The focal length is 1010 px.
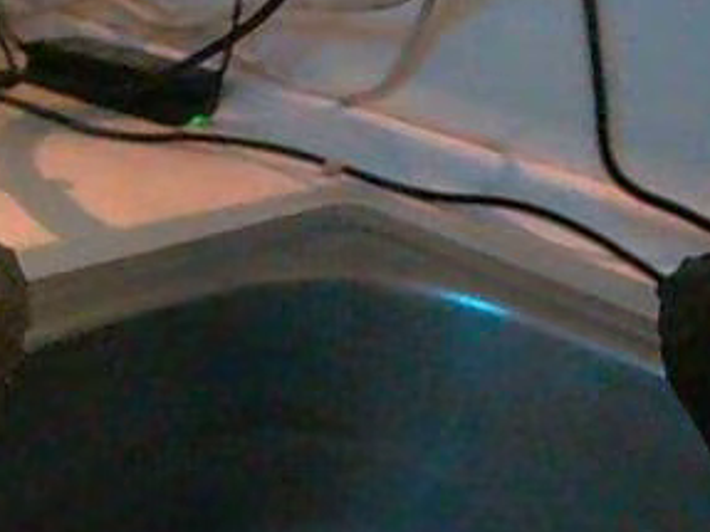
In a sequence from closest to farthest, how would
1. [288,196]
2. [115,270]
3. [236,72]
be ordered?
[115,270]
[288,196]
[236,72]

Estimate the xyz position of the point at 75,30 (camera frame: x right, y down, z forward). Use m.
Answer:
(-0.203, -0.169, 0.693)

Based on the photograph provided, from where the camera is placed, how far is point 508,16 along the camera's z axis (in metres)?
0.51

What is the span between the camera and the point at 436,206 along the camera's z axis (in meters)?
0.55

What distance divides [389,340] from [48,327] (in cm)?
16.5

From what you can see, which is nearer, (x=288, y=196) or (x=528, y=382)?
(x=528, y=382)

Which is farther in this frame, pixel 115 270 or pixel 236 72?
pixel 236 72

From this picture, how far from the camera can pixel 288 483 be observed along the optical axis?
46.5 centimetres

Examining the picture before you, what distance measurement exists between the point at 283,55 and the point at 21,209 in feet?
0.72

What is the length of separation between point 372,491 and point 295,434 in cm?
4.8

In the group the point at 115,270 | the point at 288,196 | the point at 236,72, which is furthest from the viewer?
the point at 236,72

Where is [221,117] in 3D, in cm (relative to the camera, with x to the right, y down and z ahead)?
(-8.7, -9.5, 62.7)

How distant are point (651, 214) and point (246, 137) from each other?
0.25 m

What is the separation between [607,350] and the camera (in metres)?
0.43

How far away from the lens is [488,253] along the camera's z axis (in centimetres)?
50.0

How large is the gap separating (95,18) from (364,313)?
14.22 inches

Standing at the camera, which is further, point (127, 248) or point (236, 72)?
point (236, 72)

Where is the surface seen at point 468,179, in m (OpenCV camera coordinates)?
(0.060, -0.048, 0.548)

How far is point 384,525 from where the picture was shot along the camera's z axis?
1.570 feet

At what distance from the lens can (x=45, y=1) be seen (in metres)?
0.72

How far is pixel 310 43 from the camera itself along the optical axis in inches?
23.40

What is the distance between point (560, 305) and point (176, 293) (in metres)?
0.17

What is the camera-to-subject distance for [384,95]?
0.58 m
